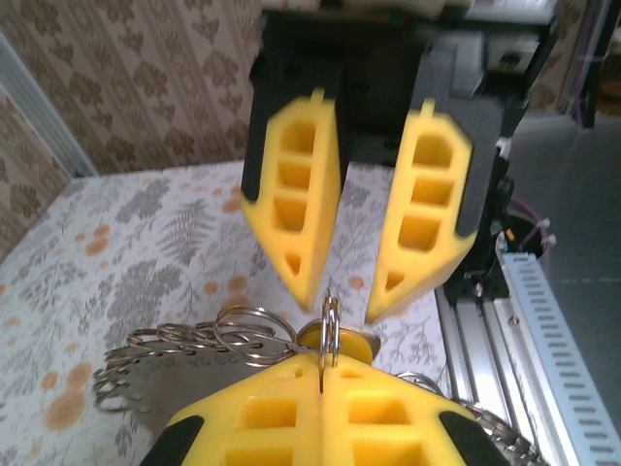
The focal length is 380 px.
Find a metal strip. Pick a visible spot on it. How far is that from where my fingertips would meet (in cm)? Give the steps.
Where the fingertips would meet: at (321, 372), depth ~ 9.4 cm
Metal strip: at (594, 437), depth ~ 33.2 cm
Forward = object depth - fingertip depth = 33.2 - 9.4 = 23.8 cm
Right of the fingertips ~ 24.7 cm
Down from the fingertips ~ 14.6 cm
Distance = sqrt(forward**2 + right**2 + down**2) = sqrt(23.8**2 + 24.7**2 + 14.6**2) = 37.3 cm
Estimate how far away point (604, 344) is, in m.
0.387
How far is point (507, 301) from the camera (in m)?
0.439
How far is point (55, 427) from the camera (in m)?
0.419
